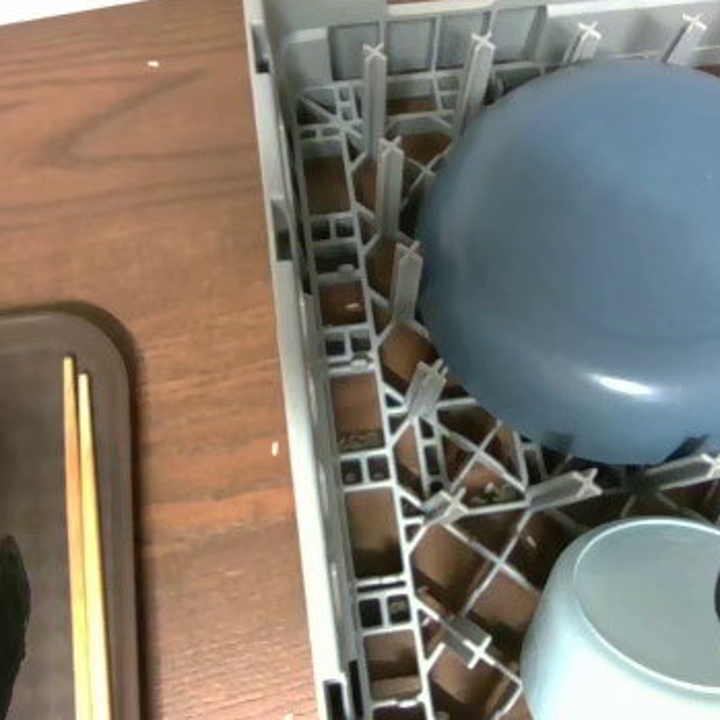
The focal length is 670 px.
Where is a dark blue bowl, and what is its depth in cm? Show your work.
Pixel: (634, 232)
Edges: (633, 62), (633, 463)
Size in pixels = 463 - 62 = 401 px
True size ≈ 18.2 cm
Distance from the camera = focal length * true size / size in pixels = 670 * 18.2 / 401 = 30.4 cm
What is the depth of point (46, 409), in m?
0.355
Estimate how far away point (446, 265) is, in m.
0.298
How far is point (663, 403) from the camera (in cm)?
26.8
